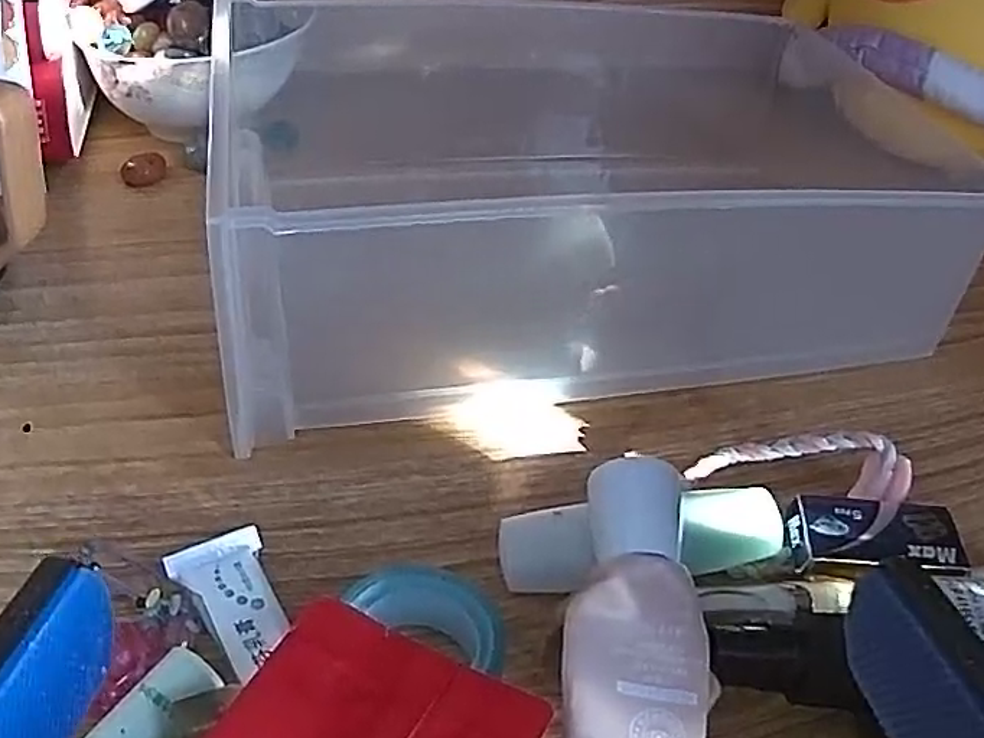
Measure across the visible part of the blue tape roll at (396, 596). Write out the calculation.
True size ≈ 3.4 cm
Opposite edges: (367, 575), (504, 640)
Apparent size = √((504 − 367)² + (640 − 575)²) = 152 px
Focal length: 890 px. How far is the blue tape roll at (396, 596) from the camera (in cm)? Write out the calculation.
Distance from the camera = focal length × true size ÷ apparent size = 890 × 3.4 ÷ 152 = 19.9 cm
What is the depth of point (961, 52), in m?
0.362
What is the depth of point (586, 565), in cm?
21.2
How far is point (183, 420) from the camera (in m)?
0.248
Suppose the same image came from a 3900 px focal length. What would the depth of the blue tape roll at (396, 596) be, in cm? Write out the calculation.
Distance from the camera = focal length × true size ÷ apparent size = 3900 × 3.4 ÷ 152 = 87.2 cm
